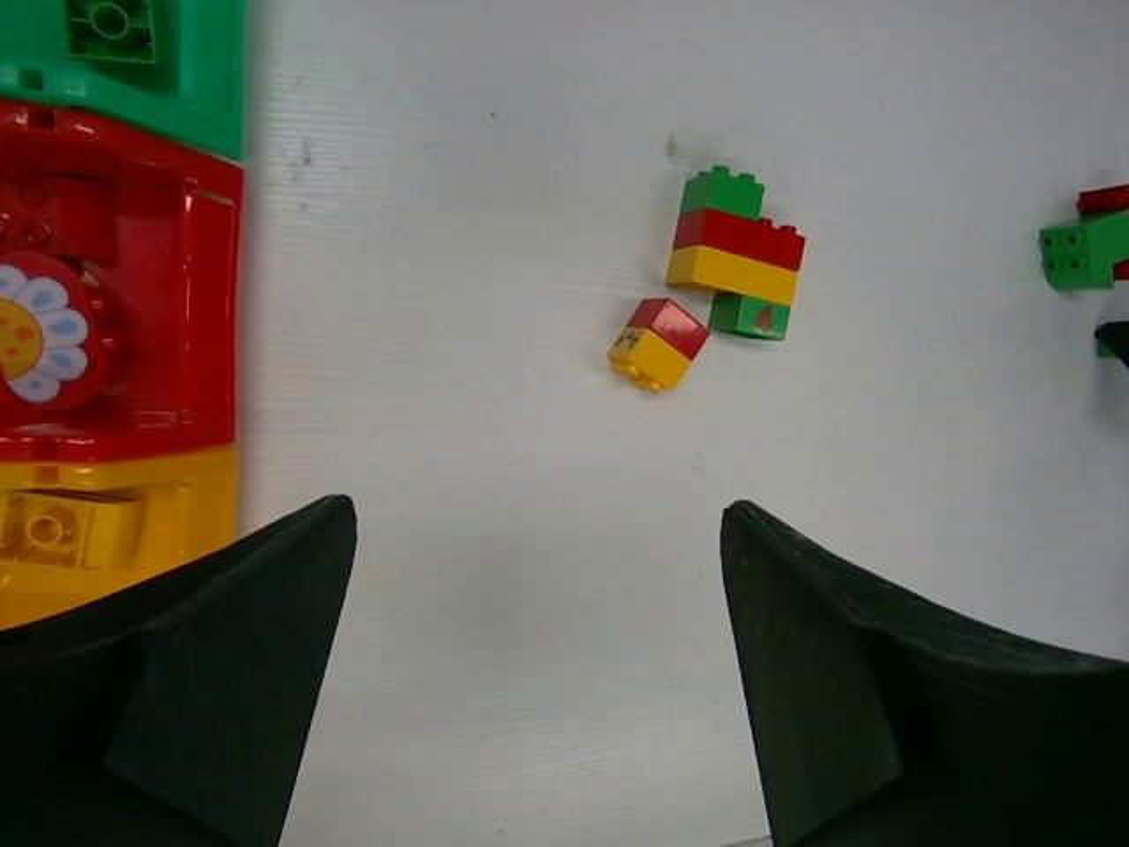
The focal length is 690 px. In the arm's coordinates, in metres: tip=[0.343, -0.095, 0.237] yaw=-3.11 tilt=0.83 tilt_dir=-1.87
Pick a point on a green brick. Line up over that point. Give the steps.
Green brick: pixel (715, 189)
Spot straight below the gripper: (405, 423)
Gap right in the image ≈ 0.153 m
Gap up in the image ≈ 0.121 m
Image right, in the arm's axes = (cos(yaw), sin(yaw)) = (cos(-3.11), sin(-3.11)) = (-1.000, -0.032)
Image up, in the arm's axes = (-sin(yaw), cos(yaw)) = (0.032, -1.000)
Move = gap right × image right + gap up × image up = 0.153 × (-1.000, -0.032) + 0.121 × (0.032, -1.000) = (-0.149, -0.126) m
Goal = tip + move = (0.343, -0.095) + (-0.149, -0.126) = (0.194, -0.221) m
Length of the move = √((-0.149)² + (-0.126)²) = 0.195 m
Already lined up (within 0.02 m)? 0.195 ≥ 0.02, so no
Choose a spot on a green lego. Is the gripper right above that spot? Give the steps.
Green lego: pixel (734, 316)
Spot straight below the gripper: (405, 423)
Gap right in the image ≈ 0.171 m
Gap up in the image ≈ 0.058 m
Image right, in the arm's axes = (cos(yaw), sin(yaw)) = (cos(-3.11), sin(-3.11)) = (-1.000, -0.032)
Image up, in the arm's axes = (-sin(yaw), cos(yaw)) = (0.032, -1.000)
Move = gap right × image right + gap up × image up = 0.171 × (-1.000, -0.032) + 0.058 × (0.032, -1.000) = (-0.169, -0.063) m
Goal = tip + move = (0.343, -0.095) + (-0.169, -0.063) = (0.174, -0.158) m
Length of the move = √((-0.169)² + (-0.063)²) = 0.180 m
Lined up (within 0.02 m)? 0.180 ≥ 0.02, so no
